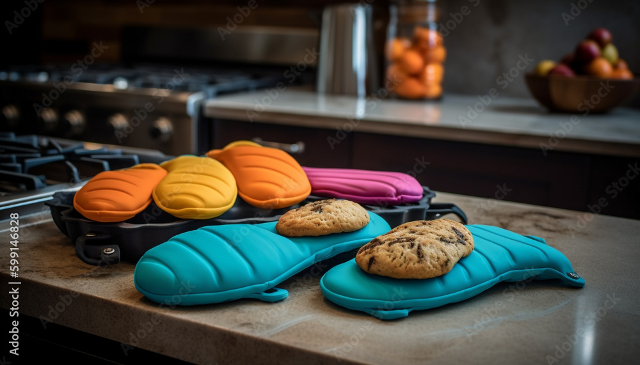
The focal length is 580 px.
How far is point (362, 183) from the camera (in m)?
0.787
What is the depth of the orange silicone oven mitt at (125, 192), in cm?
68.9
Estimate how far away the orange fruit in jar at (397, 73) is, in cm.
212.1
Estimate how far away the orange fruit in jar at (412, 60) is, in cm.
205.7
